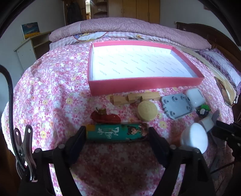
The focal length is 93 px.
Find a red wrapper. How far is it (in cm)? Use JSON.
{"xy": [105, 117], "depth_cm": 12.1}
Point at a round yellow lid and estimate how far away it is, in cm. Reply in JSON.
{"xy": [147, 110], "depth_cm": 12.4}
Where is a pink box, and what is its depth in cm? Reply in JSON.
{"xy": [143, 86], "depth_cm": 14.6}
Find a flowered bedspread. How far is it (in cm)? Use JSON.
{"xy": [45, 93], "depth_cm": 14.7}
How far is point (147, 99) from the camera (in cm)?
14.0
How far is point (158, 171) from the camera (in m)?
0.084
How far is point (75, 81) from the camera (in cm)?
16.9
